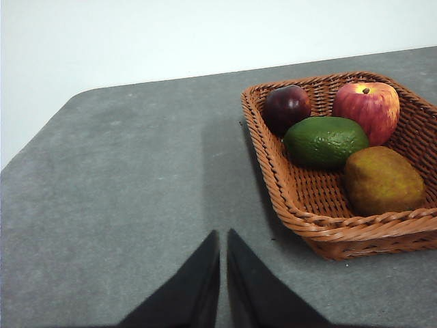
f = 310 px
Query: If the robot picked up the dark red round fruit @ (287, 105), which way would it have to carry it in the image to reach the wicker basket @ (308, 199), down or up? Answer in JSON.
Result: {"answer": "down"}
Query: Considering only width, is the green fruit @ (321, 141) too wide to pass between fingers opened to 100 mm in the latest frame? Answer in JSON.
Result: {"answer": false}
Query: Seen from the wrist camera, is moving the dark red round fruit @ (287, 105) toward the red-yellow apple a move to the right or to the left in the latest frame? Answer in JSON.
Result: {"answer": "right"}
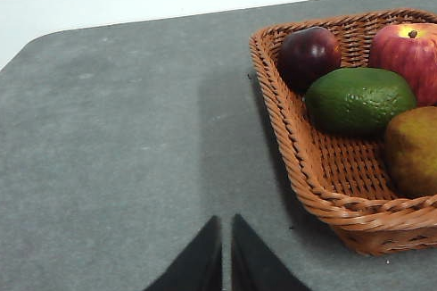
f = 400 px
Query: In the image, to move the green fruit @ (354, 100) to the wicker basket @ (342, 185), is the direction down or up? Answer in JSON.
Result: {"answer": "down"}
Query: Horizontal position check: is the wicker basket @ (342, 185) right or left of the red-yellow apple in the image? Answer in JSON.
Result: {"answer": "left"}
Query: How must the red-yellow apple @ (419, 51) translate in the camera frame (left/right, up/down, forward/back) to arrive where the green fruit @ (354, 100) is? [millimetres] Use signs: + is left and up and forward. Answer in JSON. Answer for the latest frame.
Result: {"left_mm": 58, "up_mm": -41, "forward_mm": -20}
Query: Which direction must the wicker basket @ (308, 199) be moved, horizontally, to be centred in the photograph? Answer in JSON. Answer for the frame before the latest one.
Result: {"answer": "left"}
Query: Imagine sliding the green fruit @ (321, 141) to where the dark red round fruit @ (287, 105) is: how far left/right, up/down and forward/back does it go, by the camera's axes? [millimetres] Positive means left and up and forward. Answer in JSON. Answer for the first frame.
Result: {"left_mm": 19, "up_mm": 49, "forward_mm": 70}
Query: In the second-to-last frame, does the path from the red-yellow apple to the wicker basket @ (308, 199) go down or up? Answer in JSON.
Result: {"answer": "down"}
